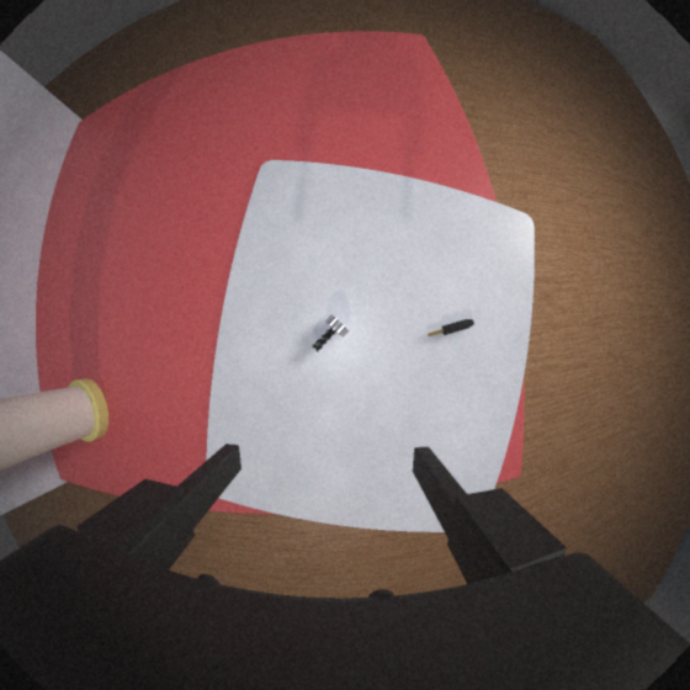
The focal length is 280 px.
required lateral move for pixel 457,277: right
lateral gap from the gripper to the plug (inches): right: 5
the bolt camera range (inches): 10
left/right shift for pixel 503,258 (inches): right: 8
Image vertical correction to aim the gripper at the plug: up
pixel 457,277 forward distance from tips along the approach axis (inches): 6
